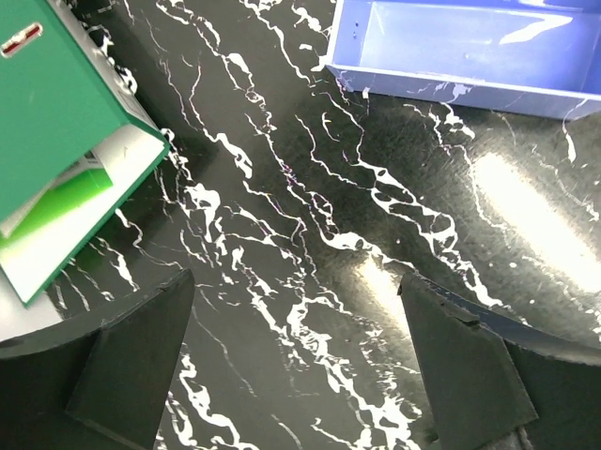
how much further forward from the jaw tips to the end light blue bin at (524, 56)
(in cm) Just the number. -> 18.3
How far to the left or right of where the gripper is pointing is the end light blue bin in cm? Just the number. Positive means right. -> +16.1
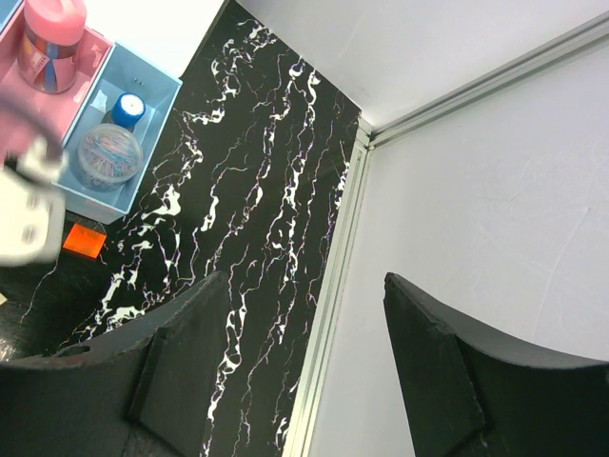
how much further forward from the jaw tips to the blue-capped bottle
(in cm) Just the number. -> 26.0
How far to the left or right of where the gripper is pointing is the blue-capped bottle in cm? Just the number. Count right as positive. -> -18.3
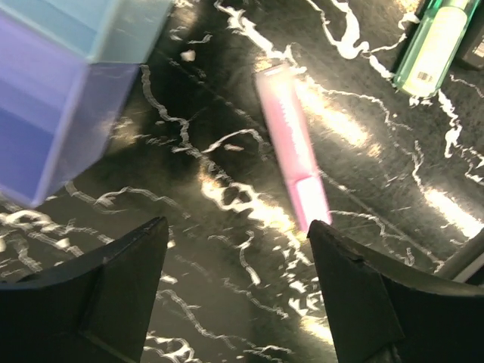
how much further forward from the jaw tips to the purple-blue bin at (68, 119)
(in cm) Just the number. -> 2.6
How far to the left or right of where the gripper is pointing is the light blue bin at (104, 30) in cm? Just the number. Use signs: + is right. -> -5.5
